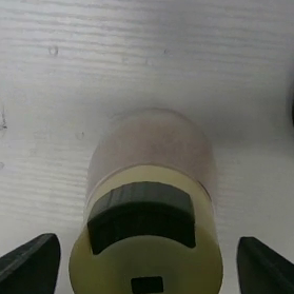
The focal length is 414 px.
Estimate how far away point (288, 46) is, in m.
0.20
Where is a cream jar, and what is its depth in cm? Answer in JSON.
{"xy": [147, 290], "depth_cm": 12.6}
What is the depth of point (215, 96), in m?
0.21
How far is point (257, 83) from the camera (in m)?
0.21
